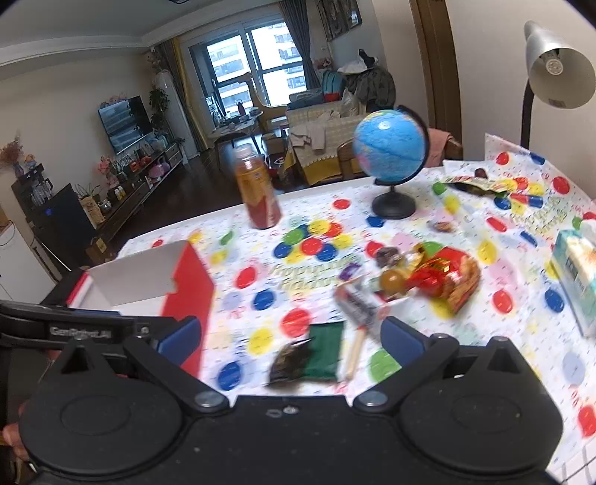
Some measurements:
pixel (57, 234) range from camera = 6 feet
the dark packet at pixel (289, 360) range from camera = 1 foot
pixel (205, 90) range from camera = 14 feet
pixel (202, 160) range from camera = 14 feet
pixel (162, 154) range from camera = 12 feet
pixel (425, 56) range from camera = 5 feet
Distance (the box at pixel (186, 284), pixel (425, 56)) = 7 feet
camera-nearest of the box at pixel (186, 284) and pixel (401, 333) = pixel (401, 333)
